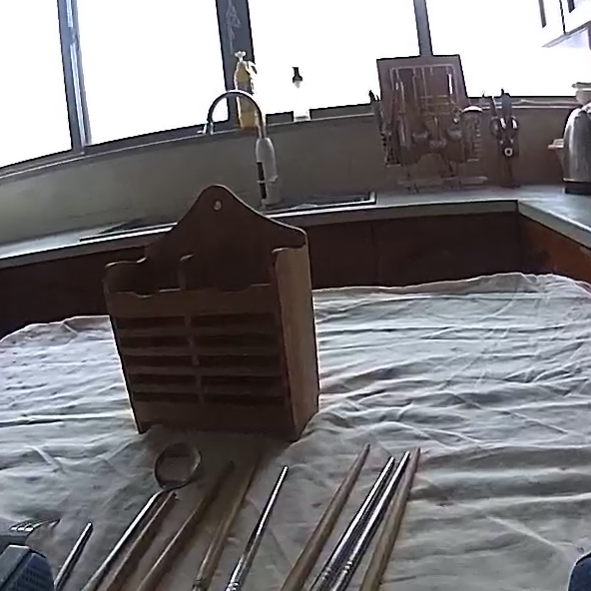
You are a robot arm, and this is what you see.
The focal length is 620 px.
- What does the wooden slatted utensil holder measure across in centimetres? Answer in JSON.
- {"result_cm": 15.9}
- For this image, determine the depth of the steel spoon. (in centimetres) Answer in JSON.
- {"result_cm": 41.6}
